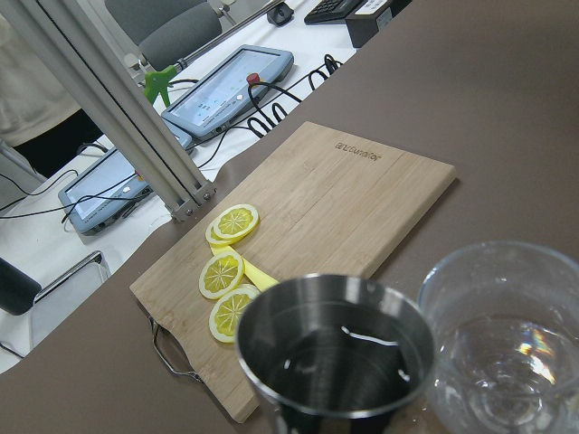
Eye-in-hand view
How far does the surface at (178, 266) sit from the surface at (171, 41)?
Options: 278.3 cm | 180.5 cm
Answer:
180.5 cm
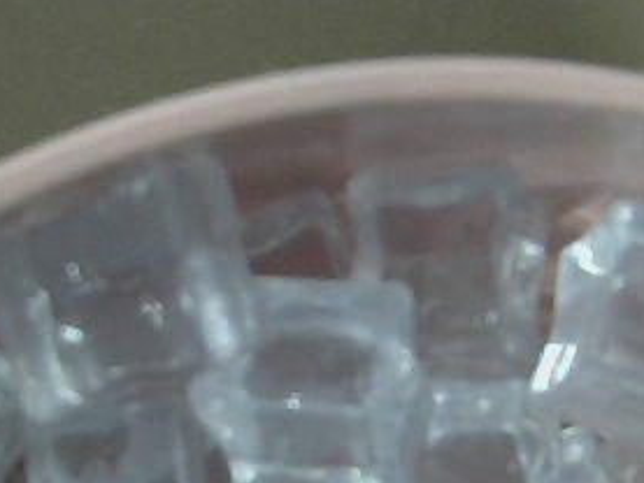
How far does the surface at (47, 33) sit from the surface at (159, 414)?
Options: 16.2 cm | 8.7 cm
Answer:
8.7 cm
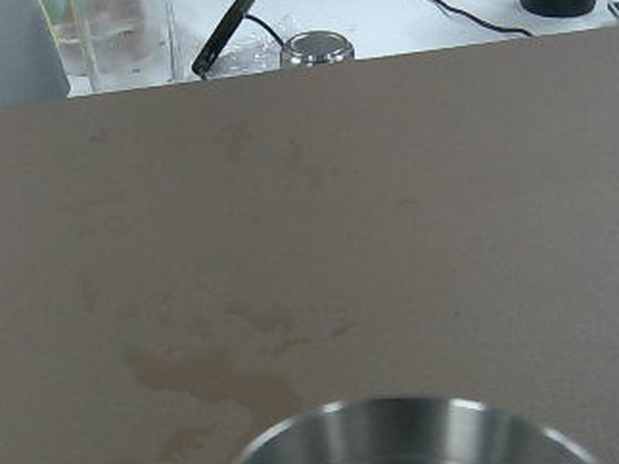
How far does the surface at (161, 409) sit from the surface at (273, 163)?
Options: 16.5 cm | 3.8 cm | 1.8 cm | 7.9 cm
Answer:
16.5 cm
